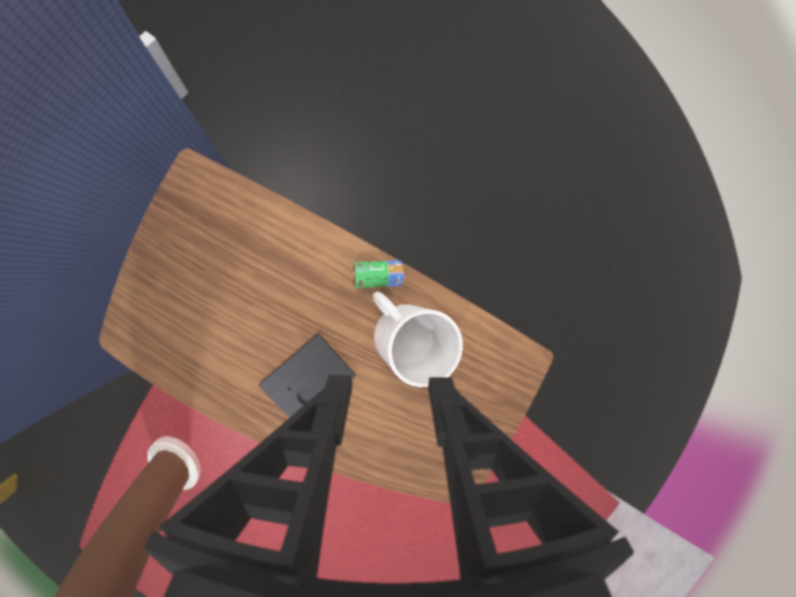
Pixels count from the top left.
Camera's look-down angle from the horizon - 75°
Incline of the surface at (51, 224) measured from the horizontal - 90°
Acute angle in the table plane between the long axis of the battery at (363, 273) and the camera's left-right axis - 3°
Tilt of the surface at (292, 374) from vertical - 90°
